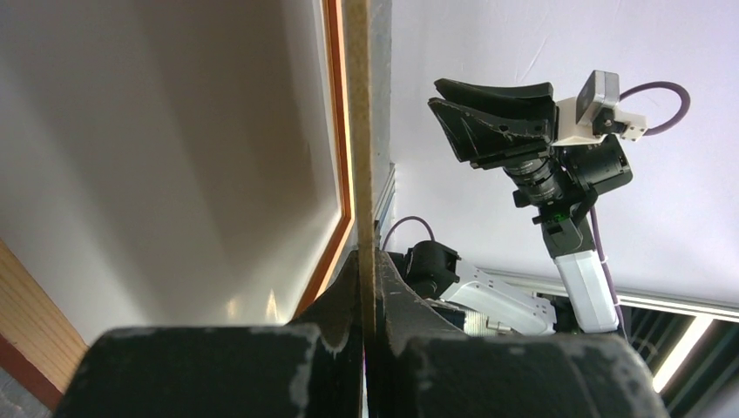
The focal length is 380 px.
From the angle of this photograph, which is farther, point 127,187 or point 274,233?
point 274,233

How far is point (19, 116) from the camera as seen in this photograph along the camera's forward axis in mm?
119

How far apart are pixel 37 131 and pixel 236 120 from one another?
11.9cm

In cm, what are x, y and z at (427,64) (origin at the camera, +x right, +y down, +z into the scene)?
(10.0, -28.5, 73.1)

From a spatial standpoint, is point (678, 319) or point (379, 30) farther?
point (678, 319)

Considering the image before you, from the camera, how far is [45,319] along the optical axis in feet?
0.44

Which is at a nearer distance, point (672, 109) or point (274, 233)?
point (274, 233)

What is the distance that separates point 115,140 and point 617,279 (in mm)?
1047

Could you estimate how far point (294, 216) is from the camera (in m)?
0.35

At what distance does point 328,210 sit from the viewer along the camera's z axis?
1.413ft

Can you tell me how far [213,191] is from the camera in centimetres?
22.2

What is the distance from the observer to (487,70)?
71.6 centimetres

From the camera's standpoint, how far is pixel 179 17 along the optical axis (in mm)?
180

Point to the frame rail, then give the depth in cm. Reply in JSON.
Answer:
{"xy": [333, 130], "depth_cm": 42.3}

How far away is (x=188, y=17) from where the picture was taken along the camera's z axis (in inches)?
7.34

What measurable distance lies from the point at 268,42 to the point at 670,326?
12.505 feet

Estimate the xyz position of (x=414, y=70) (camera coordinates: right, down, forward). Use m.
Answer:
(0.075, -0.277, 0.741)
